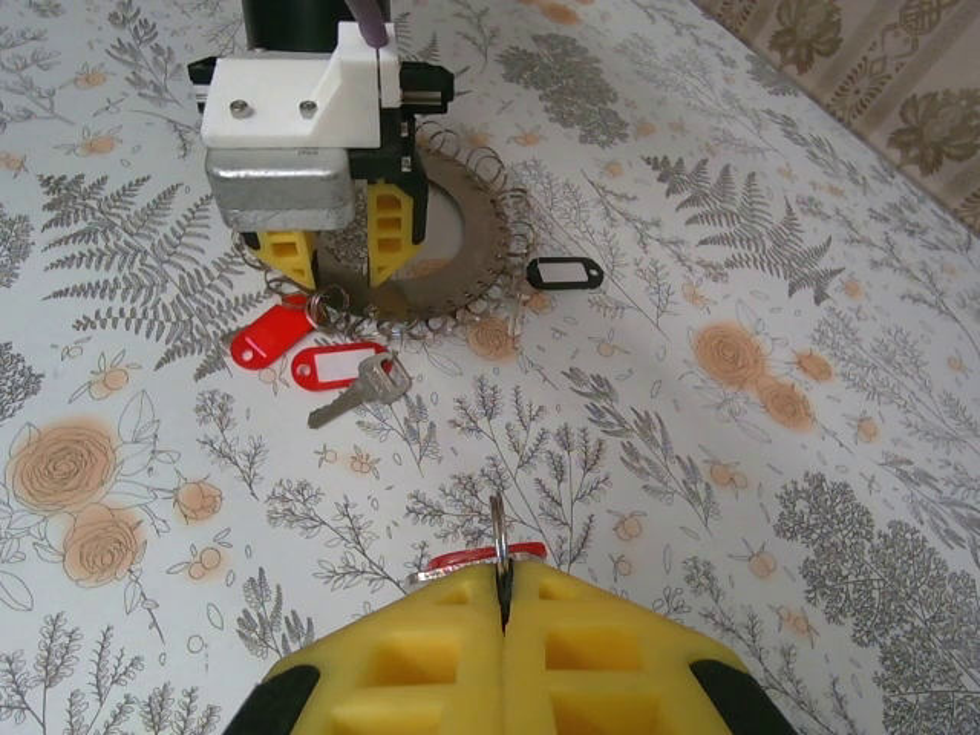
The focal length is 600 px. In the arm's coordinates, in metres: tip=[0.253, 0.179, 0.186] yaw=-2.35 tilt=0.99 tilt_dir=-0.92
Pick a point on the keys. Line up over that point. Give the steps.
Keys: at (329, 366)
Where the gripper would land: (410, 675)
Error right in the image ≈ -0.047 m
Error up in the image ≈ 0.136 m
Image right, in the arm's axes = (cos(yaw), sin(yaw)) = (cos(-2.35), sin(-2.35)) = (-0.703, -0.711)
Image up, in the arm's axes = (-sin(yaw), cos(yaw)) = (0.711, -0.703)
Move = error right × image right + error up × image up = -0.047 × (-0.703, -0.711) + 0.136 × (0.711, -0.703) = (0.130, -0.062) m
Target = tip + move = (0.253, 0.179) + (0.130, -0.062) = (0.383, 0.117) m
Length of the move = √(0.130² + (-0.062)²) = 0.144 m
Lined up already (within 0.02 m)? 0.144 ≥ 0.02, so no
